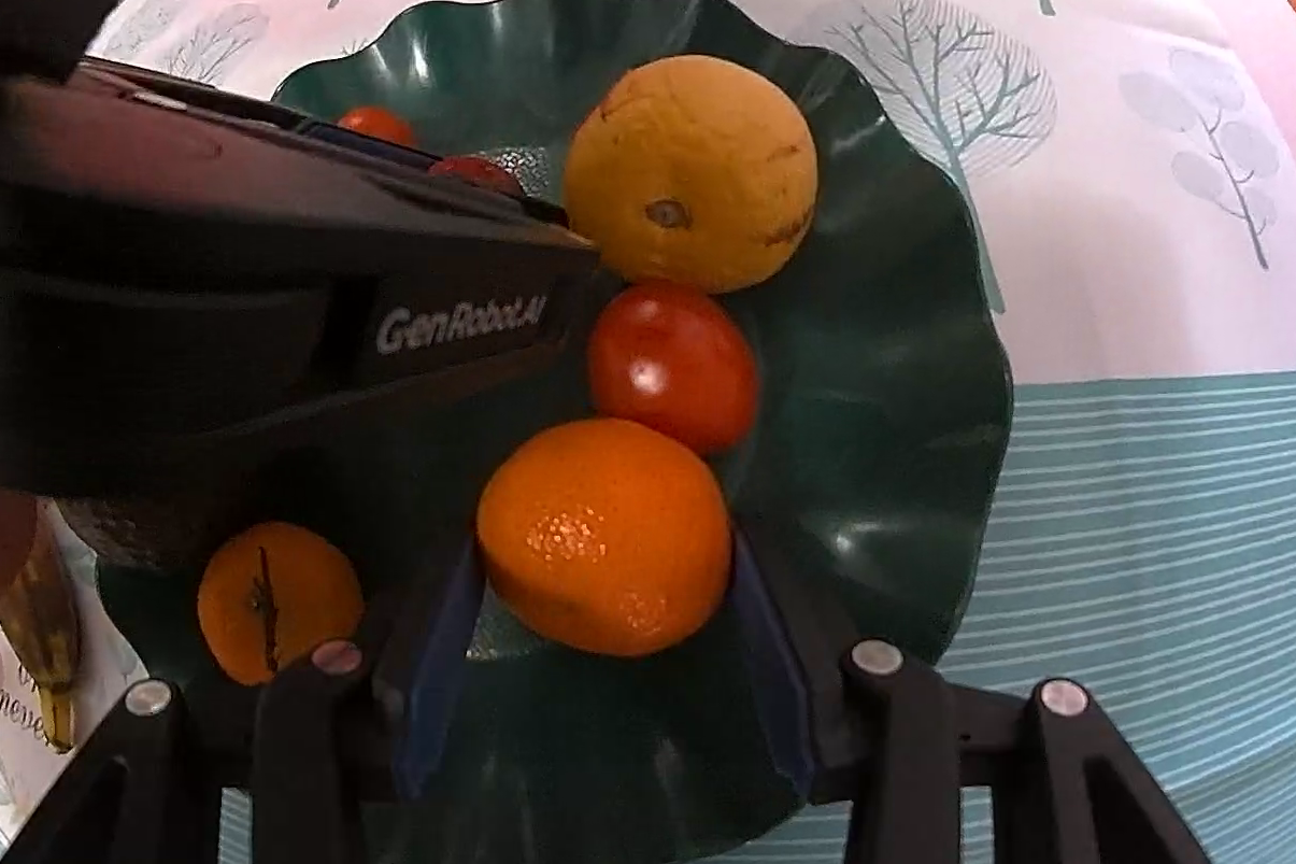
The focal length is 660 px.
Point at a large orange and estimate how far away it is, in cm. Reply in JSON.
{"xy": [602, 524], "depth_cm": 9.9}
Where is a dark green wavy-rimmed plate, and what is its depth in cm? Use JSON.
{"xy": [585, 773], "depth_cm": 11.1}
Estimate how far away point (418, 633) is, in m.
0.082
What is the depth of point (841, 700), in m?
0.070
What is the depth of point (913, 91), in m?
0.175
